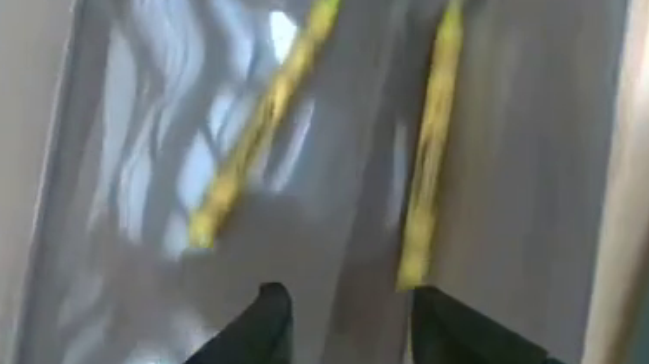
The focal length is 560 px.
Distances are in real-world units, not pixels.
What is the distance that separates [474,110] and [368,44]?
4.2cm

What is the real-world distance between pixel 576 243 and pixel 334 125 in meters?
0.091

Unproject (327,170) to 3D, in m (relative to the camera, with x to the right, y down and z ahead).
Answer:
(0.001, -0.003, 0.184)

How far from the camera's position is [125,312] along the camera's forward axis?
6.82 inches

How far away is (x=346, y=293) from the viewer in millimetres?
182

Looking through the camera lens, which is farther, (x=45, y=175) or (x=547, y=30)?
(x=547, y=30)

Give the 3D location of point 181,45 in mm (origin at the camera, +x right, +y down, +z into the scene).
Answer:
(-46, -44, 182)

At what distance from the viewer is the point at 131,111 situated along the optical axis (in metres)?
0.178

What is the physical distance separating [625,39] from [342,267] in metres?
0.127

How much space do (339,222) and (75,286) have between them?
0.086m

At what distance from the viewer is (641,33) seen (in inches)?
7.95

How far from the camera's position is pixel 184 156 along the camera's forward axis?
0.179 meters

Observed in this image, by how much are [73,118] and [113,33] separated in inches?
1.18

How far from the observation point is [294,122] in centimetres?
18.3

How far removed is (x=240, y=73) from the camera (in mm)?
182

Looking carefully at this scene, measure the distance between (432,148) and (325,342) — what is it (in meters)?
0.073

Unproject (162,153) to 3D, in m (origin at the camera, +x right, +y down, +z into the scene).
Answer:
(-0.052, -0.009, 0.178)

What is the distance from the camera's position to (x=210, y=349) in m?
0.074

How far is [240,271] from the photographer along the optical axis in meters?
0.178
